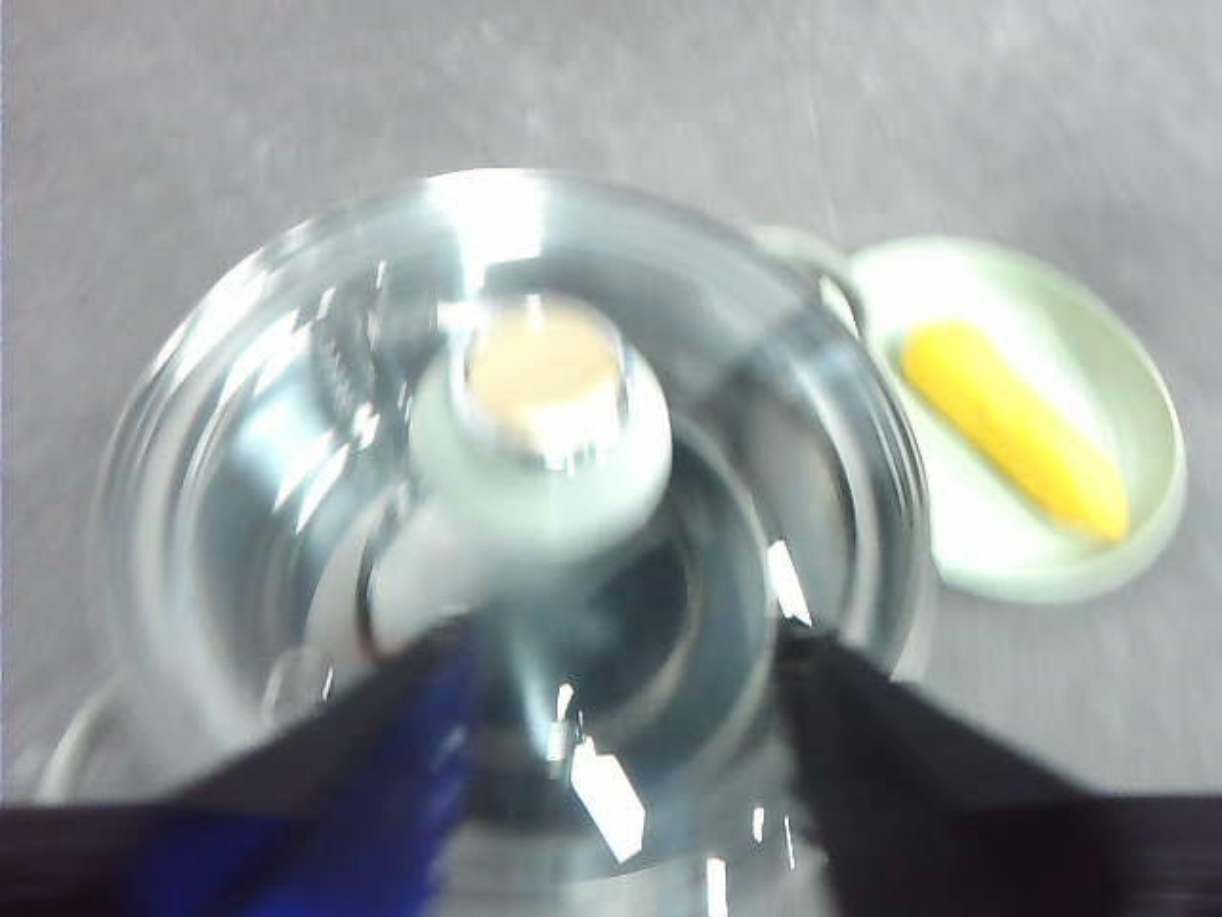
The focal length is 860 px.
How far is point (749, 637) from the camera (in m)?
0.301
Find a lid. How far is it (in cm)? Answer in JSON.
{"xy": [541, 411], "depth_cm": 20.6}
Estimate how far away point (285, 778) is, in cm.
8.3
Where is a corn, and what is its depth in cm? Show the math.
Location: (951, 363)
Edges: (916, 328), (1124, 533)
Apparent size = sqrt((1124 - 916)^2 + (533 - 328)^2) = 292 px
Real size: about 14.0 cm
Distance = focal length * real size / apparent size = 860 * 14.0 / 292 = 41.2 cm
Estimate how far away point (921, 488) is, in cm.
27.1
